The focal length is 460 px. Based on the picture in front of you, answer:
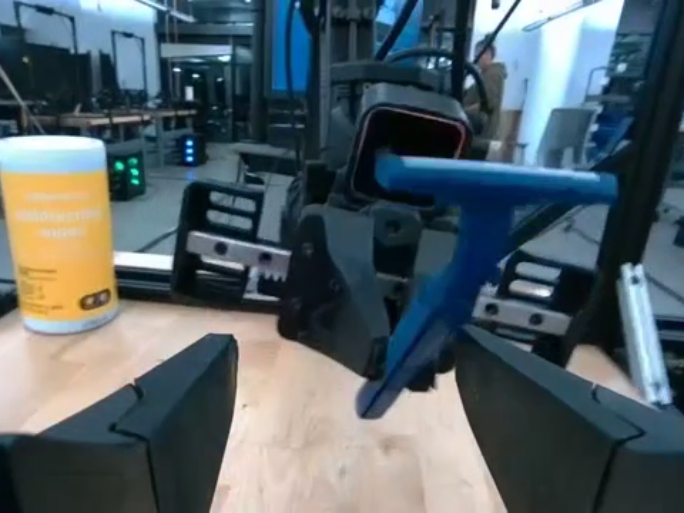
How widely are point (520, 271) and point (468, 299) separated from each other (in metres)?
0.124

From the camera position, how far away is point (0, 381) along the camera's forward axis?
1.335 feet

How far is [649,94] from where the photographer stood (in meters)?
0.493

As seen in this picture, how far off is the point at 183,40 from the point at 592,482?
19.864 feet

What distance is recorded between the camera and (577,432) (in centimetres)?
6.8

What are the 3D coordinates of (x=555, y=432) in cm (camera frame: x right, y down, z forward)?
(3.2, 2.7, 7.3)

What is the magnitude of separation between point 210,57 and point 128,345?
545.7 cm

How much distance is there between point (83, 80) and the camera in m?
4.530

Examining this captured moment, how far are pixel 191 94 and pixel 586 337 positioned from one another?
5.523m

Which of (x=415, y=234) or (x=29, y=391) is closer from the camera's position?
(x=415, y=234)

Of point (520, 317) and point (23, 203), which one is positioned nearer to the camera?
point (520, 317)

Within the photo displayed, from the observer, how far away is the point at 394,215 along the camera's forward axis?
0.210 m

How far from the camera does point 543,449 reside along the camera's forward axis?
7.6 cm

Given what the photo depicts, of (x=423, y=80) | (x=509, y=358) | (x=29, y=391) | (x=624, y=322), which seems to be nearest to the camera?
(x=509, y=358)

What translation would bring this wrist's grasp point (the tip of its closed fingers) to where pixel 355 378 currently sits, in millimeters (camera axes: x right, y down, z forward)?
(13, 104, 361)

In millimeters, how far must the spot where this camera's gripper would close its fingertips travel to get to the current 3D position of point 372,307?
39

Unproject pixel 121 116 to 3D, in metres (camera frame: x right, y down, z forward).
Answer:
(-2.364, -1.509, 4.763)

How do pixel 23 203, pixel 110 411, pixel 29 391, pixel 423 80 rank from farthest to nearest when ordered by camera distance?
1. pixel 23 203
2. pixel 29 391
3. pixel 423 80
4. pixel 110 411

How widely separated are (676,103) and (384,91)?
42.6 centimetres

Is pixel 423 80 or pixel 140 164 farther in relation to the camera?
pixel 140 164

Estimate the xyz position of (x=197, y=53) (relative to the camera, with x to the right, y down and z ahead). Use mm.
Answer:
(-1668, -2340, 5190)

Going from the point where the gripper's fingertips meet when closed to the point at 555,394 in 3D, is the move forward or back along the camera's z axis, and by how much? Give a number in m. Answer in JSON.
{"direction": "back", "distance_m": 0.036}

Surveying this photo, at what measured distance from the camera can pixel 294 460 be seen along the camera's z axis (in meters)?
0.353

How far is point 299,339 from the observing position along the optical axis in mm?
191

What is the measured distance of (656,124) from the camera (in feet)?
1.633

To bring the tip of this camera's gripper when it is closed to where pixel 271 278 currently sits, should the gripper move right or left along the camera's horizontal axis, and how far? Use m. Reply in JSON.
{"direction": "left", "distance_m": 0.033}

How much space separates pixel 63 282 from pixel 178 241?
36.7 cm
